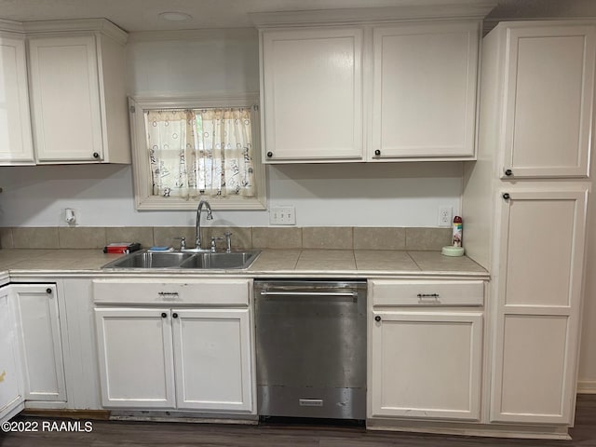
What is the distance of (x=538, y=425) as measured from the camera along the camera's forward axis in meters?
2.09

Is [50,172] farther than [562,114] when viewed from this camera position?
Yes

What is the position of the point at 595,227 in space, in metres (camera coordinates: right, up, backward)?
(1.72, -0.02, -2.38)

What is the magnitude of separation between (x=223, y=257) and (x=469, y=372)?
1502 mm

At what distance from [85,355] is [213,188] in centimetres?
119

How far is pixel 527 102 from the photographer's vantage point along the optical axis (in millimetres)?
1878

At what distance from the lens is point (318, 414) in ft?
7.09

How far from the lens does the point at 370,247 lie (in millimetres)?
2568

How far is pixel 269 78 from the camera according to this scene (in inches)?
86.5

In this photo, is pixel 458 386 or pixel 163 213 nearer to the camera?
pixel 458 386

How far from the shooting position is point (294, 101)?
86.9 inches

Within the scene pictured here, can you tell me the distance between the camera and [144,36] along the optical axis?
251 centimetres

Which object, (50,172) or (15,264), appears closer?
(15,264)

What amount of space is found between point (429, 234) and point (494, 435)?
1.12m

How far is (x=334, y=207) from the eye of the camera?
2.58 meters

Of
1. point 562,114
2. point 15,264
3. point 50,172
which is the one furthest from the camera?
point 50,172

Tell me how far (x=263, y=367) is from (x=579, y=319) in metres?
1.56

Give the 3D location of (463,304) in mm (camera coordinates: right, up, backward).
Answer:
(812, -400, -2023)

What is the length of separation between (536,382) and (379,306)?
863 millimetres

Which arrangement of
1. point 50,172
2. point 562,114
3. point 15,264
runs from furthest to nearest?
1. point 50,172
2. point 15,264
3. point 562,114

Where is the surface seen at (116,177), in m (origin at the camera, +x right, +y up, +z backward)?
(-1.17, 0.30, -2.67)

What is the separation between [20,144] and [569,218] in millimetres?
2888

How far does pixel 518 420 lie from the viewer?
2.07 meters
